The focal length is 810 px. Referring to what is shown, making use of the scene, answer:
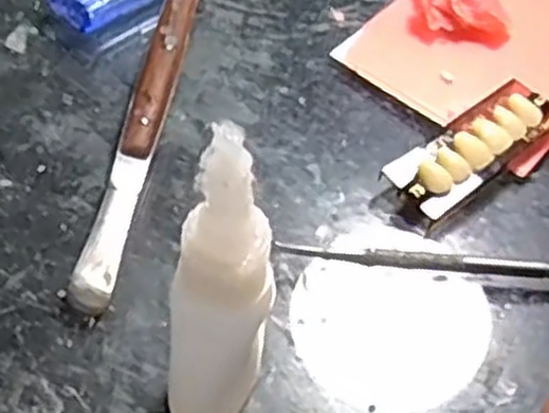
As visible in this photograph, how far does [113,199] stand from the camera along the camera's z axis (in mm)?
225

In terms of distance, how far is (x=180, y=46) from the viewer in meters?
0.25

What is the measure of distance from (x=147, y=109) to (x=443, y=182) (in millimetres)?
89

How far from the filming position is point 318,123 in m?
0.26

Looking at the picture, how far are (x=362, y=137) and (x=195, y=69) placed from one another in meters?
0.06

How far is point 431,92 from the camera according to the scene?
265 mm

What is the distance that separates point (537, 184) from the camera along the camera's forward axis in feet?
0.81

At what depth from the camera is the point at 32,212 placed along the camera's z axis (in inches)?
8.97

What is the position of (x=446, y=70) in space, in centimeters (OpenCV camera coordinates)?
(5.8, -4.6, 27.1)

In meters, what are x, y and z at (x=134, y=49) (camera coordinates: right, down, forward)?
(-0.047, -0.053, 0.267)

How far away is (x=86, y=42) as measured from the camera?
268 millimetres

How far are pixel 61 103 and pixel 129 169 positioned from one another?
0.04 meters

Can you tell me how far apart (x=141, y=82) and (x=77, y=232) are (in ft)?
0.17

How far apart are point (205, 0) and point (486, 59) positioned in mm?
101

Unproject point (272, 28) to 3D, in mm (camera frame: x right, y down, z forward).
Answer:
(-1, -63, 283)

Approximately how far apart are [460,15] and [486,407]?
0.14 metres

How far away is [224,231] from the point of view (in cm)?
14.6

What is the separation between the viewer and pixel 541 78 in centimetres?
27.5
